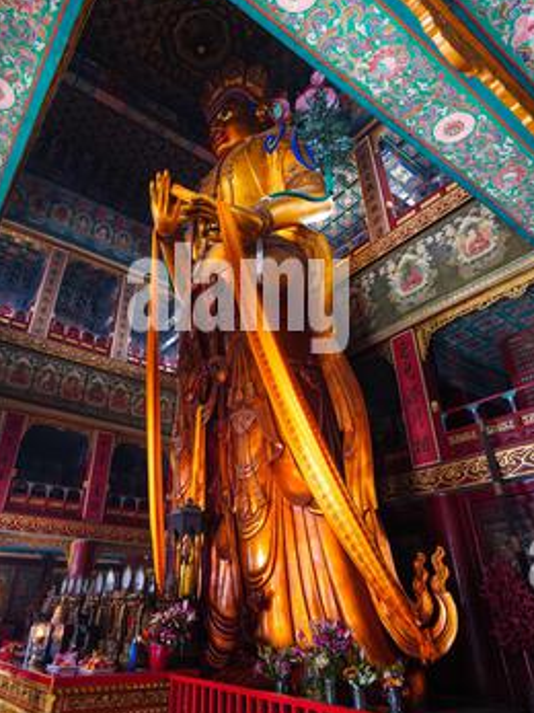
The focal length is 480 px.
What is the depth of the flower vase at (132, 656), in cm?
333.6
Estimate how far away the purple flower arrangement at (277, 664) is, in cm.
327.7
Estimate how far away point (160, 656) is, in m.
3.34
